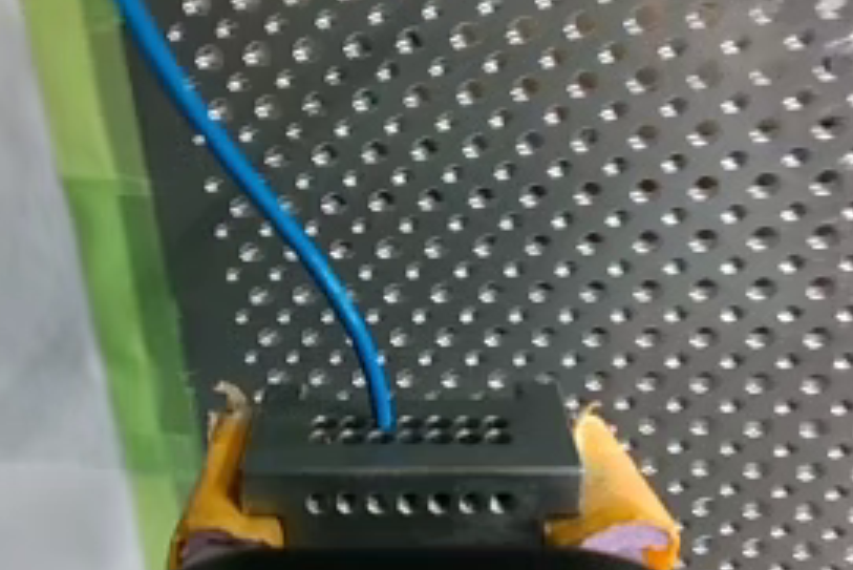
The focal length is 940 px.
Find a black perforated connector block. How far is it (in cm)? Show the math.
Pixel: (457, 480)
Edge pixels: (243, 468), (577, 464)
Size in pixels = √((577 − 243)² + (468 − 464)²) = 334 px
Real size ≈ 4.2 cm
Depth = focal length × real size ÷ size in pixels = 940 × 4.2 ÷ 334 = 11.8 cm
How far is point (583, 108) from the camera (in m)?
0.338
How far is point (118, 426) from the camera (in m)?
0.459
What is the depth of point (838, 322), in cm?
35.1
